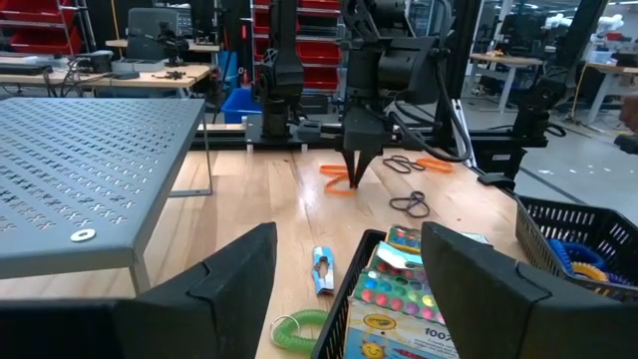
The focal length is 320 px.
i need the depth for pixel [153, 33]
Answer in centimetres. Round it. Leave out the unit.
216

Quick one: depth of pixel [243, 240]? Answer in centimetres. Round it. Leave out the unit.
9

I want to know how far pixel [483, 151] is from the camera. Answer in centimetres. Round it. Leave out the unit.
74

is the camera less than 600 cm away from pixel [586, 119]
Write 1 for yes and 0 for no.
1

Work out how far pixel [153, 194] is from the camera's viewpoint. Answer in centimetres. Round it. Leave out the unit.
19

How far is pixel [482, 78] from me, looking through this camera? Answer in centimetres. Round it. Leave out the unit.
478

